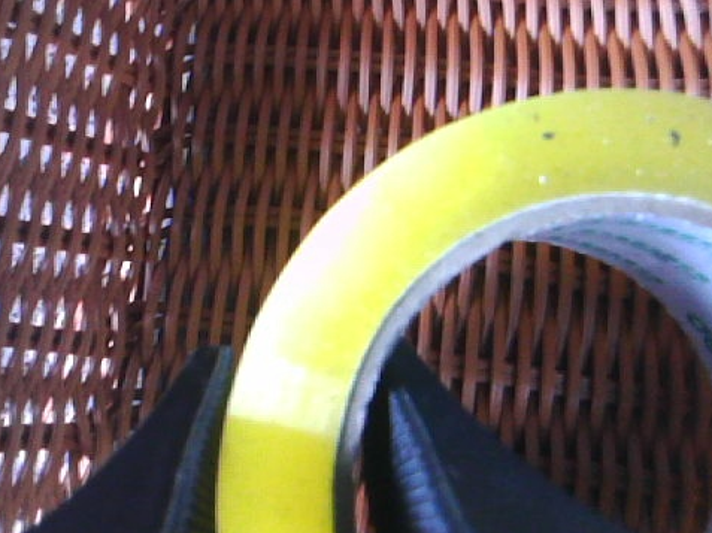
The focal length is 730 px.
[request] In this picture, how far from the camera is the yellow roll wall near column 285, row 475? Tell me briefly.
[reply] Looks like 9.0 cm.
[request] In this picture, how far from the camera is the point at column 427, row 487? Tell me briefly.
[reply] Maybe 7.9 cm.
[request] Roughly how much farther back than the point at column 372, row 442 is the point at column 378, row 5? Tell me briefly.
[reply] Close to 8.5 cm.
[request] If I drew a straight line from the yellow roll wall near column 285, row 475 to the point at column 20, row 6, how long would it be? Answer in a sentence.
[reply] That's roughly 11.5 cm.
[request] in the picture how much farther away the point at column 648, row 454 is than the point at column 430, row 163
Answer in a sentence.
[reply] The point at column 648, row 454 sits 7.9 cm further back.
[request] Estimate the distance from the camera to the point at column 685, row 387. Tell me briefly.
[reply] 17.0 cm or so.
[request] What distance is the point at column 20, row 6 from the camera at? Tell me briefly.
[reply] Somewhere near 14.7 cm.
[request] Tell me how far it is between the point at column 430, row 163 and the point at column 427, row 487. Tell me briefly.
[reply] Roughly 3.8 cm in a straight line.
